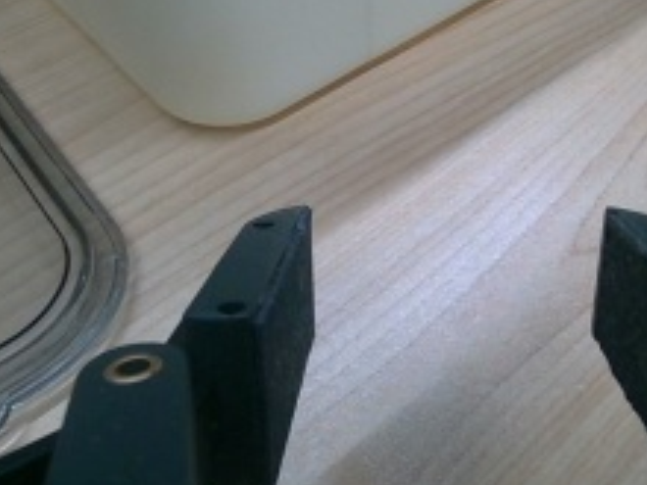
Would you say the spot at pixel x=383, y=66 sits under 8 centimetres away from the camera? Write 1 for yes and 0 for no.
0

